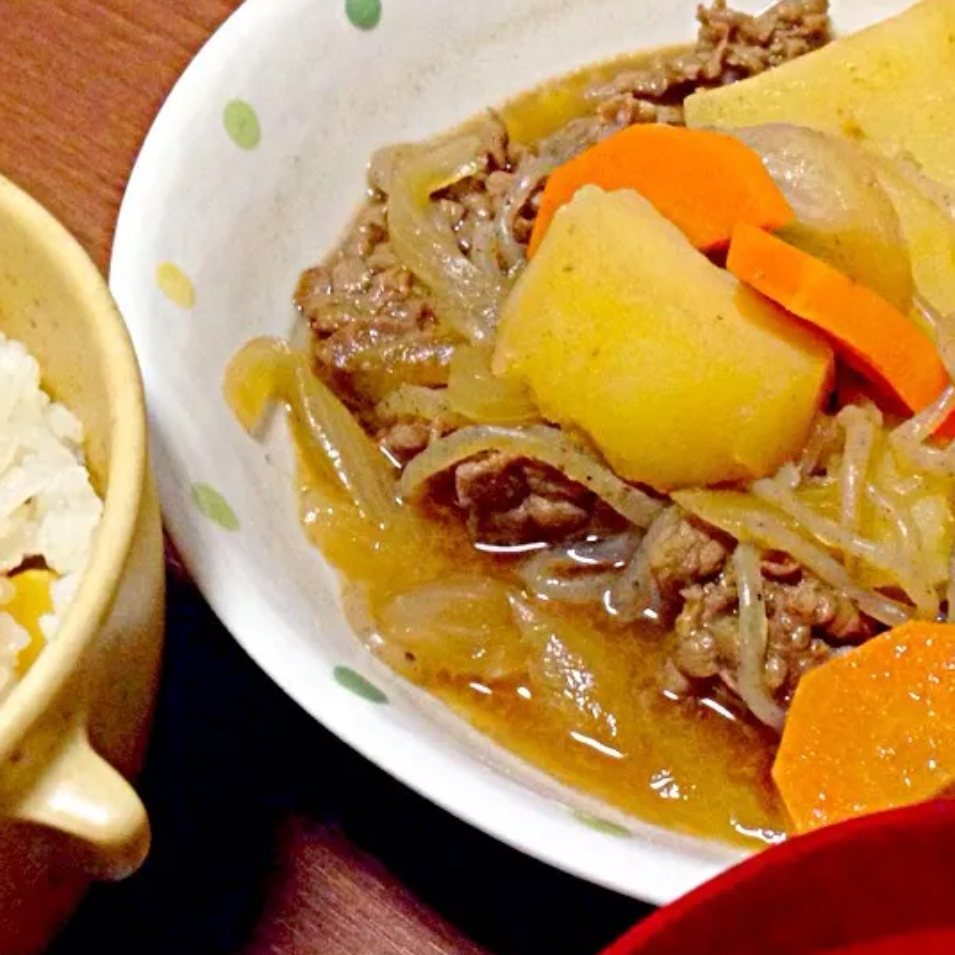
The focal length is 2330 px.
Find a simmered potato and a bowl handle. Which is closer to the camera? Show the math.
Simmered potato: pixel (657, 348), depth ≈ 33.6 cm
Bowl handle: pixel (90, 809), depth ≈ 26.7 cm
Depths: 26.7 < 33.6
Closer: bowl handle
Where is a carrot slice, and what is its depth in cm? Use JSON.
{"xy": [904, 720], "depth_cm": 33.7}
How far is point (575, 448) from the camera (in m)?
0.354
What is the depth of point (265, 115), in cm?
36.7
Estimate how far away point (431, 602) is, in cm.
35.3
